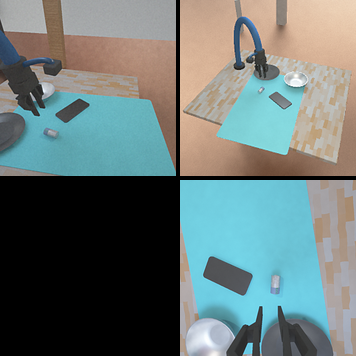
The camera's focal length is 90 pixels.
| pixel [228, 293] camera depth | 29.9 cm |
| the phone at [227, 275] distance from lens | 28.8 cm |
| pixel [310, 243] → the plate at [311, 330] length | 24.3 cm |
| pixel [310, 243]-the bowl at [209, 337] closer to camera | pixel [310, 243] |
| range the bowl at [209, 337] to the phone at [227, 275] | 22.1 cm |
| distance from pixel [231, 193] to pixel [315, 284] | 36.5 cm |
